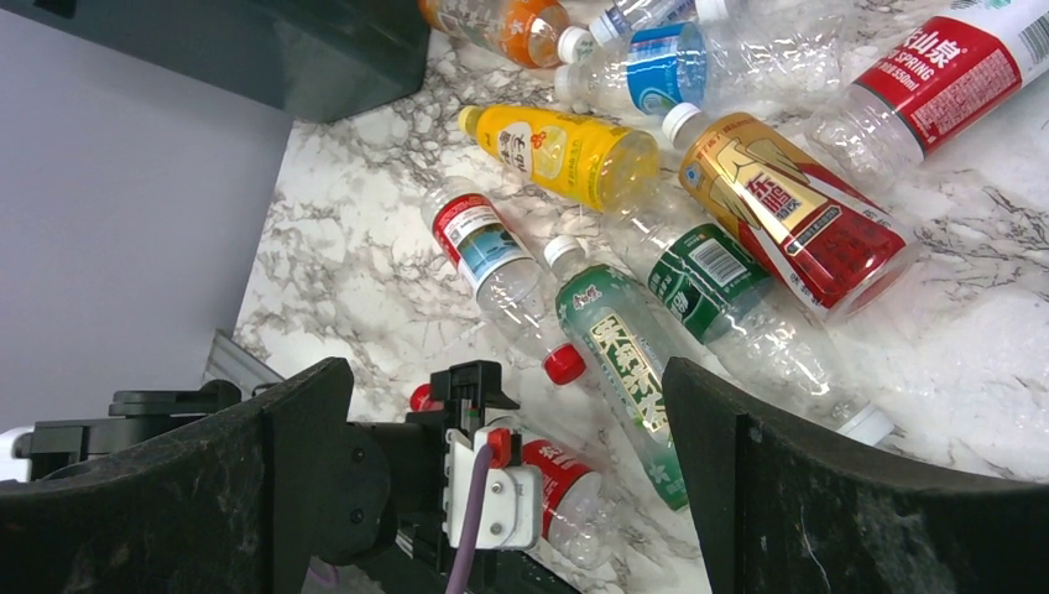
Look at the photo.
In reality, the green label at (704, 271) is 61 mm wide.
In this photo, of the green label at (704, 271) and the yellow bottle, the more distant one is the yellow bottle.
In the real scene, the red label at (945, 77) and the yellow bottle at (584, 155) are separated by 215 mm, point to point.
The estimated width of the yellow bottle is 59 mm.
